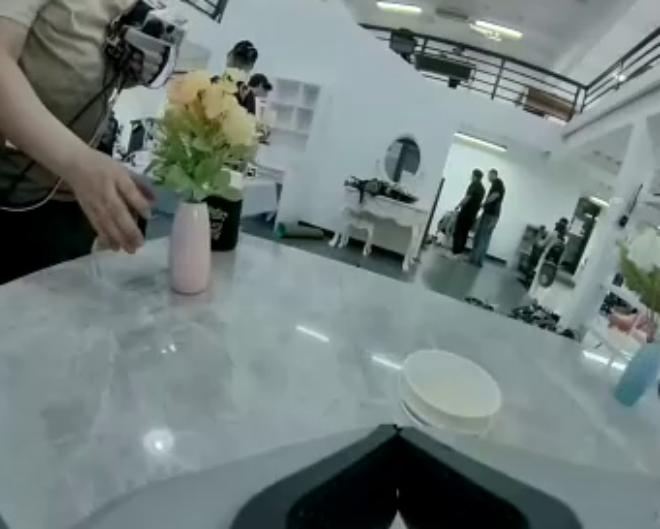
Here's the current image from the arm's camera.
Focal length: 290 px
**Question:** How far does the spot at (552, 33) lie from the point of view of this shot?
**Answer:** Approximately 496.0 centimeters.

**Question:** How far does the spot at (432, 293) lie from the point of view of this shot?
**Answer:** Approximately 63.8 centimeters.

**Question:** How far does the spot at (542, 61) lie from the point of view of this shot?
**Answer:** Approximately 561.7 centimeters.

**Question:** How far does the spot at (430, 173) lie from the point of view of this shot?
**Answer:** Approximately 342.9 centimeters.

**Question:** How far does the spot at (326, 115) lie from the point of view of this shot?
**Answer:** Approximately 367.1 centimeters.

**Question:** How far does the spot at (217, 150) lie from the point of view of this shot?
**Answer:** Approximately 39.6 centimeters.

